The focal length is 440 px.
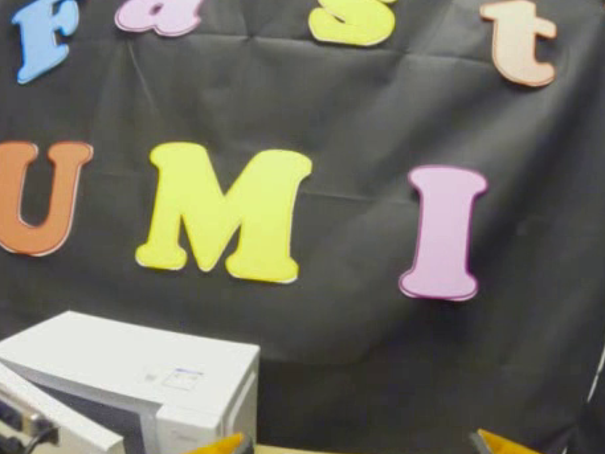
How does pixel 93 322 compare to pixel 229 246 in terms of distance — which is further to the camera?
pixel 229 246

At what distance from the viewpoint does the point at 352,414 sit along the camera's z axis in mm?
842

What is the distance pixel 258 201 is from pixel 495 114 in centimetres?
55.9

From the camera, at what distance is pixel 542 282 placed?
32.25 inches

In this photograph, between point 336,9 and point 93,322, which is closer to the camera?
point 93,322

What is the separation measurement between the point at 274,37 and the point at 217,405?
0.837 metres

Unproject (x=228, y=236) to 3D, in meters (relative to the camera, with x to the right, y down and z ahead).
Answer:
(-0.154, 0.020, 0.872)

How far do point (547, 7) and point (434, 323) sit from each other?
95.6cm

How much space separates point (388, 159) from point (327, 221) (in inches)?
7.59

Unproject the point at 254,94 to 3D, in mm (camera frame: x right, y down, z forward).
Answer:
(-107, -325, 875)

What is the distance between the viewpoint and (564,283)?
0.812 meters

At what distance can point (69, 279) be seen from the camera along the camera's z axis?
0.817 m

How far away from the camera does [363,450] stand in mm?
840

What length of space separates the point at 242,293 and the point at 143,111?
1.656 ft

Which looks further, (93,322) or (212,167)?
(212,167)

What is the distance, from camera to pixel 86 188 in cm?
82.4

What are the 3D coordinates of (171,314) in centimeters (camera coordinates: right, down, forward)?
(-28.5, 20.5, 86.4)

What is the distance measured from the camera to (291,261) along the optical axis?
865mm

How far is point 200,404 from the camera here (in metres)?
0.497

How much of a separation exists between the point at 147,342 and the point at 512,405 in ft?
2.660

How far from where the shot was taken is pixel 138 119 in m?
0.865
